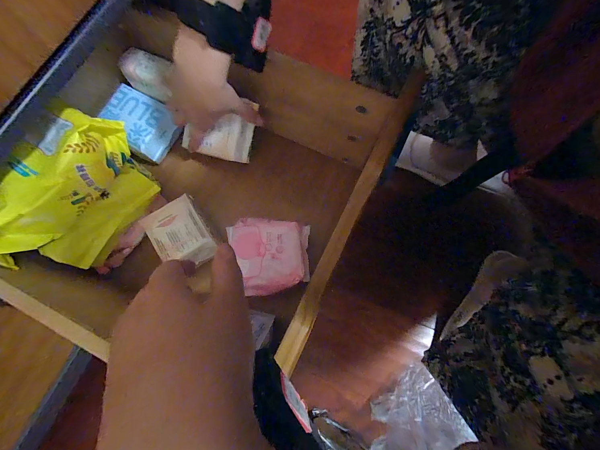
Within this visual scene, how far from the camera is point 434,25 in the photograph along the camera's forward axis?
0.765 feet

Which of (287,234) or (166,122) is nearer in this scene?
(287,234)

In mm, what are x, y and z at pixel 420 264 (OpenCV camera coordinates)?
(252, 82, 544)

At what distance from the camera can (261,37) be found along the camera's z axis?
10.88 inches

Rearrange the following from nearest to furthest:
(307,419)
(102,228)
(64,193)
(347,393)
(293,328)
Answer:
(307,419) → (293,328) → (64,193) → (102,228) → (347,393)

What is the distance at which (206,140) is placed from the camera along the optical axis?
1.301 feet

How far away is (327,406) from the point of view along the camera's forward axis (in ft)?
1.55

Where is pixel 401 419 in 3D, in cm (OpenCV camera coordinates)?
(16.6, 31.9, 42.6)

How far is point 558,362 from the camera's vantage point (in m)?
0.17

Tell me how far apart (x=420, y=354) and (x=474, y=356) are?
0.629ft

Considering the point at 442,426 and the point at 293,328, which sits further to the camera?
the point at 442,426

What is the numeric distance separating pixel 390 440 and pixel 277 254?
0.35 meters

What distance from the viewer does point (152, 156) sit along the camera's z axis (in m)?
0.43

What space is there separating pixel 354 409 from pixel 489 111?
0.51 m

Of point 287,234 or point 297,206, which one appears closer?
point 287,234

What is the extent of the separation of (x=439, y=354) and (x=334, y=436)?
0.775ft

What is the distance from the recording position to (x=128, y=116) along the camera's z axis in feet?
1.38

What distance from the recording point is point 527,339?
0.19 meters

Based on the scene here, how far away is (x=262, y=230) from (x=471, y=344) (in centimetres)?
31.2

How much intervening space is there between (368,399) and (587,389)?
389 millimetres

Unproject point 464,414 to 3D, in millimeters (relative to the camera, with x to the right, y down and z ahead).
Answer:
(168, 194, 266)

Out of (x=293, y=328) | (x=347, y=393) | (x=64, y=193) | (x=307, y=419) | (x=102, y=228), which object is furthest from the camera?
(x=347, y=393)

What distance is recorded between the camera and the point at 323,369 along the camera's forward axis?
499 mm
